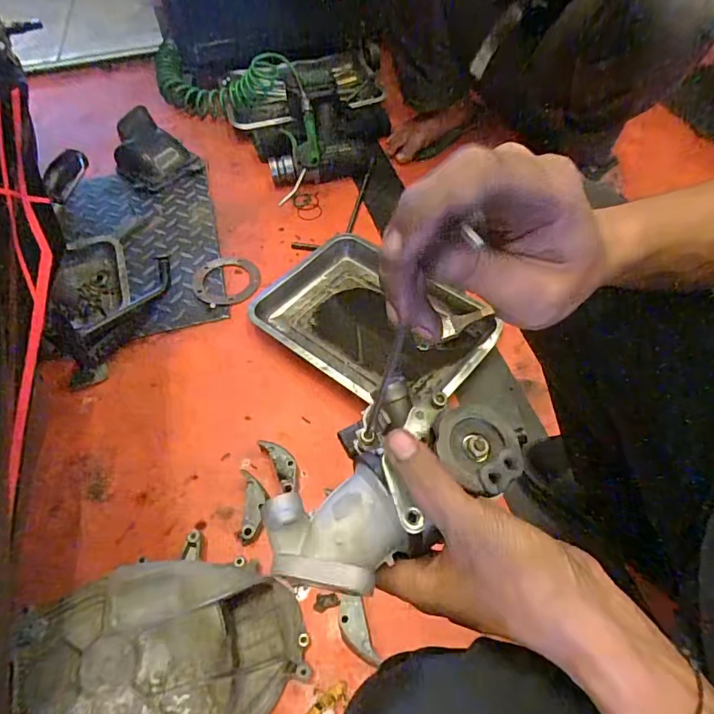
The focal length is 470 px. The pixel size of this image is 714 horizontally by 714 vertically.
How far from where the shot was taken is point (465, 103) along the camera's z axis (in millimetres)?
1058

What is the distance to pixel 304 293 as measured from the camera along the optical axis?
81.6 cm

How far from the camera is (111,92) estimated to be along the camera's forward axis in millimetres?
1295

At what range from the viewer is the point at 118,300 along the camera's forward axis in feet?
2.794

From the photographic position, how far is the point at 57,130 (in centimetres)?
115.2

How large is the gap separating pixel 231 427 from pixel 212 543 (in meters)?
0.164

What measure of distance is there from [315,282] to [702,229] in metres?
0.616

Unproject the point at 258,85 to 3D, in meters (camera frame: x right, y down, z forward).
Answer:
(-0.235, -0.650, 1.131)

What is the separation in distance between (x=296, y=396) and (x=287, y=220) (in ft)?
1.363

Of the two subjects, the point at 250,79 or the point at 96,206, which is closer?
the point at 96,206

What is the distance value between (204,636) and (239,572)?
73mm

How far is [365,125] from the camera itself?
3.667ft

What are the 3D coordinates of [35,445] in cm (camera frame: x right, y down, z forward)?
(-44.9, 12.3, 66.1)

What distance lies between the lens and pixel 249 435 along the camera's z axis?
26.44 inches

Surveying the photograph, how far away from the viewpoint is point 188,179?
1.014 metres

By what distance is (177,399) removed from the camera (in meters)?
0.714

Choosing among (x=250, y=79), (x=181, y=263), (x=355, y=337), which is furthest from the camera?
(x=250, y=79)

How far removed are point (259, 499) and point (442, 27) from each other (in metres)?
0.873

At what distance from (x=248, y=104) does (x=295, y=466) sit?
953mm

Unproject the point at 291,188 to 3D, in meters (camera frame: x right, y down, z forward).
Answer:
(-0.137, -0.349, 0.982)

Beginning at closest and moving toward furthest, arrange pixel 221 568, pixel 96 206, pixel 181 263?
1. pixel 221 568
2. pixel 181 263
3. pixel 96 206

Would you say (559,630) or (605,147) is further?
(605,147)

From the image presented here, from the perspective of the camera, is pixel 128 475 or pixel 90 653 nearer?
pixel 90 653
